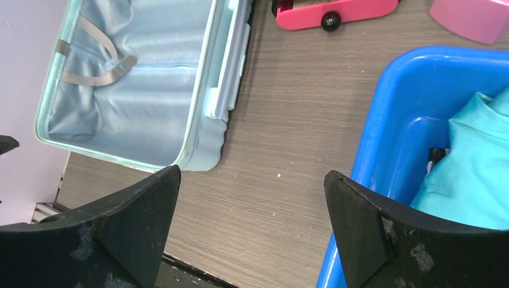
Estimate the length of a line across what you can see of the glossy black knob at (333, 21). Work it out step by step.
True size ≈ 2.8 cm
Edge pixels: (321, 21), (340, 21)
Size in the image = 340 − 321 = 19 px
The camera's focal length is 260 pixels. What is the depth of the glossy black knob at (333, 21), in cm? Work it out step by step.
Distance = focal length × true size / size in the image = 260 × 2.8 / 19 = 38.3 cm
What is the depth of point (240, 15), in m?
0.410
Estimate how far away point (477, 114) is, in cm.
25.7
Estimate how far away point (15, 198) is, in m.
0.652
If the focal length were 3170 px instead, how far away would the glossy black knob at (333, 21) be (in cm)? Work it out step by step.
Distance = focal length × true size / size in the image = 3170 × 2.8 / 19 = 467.2 cm
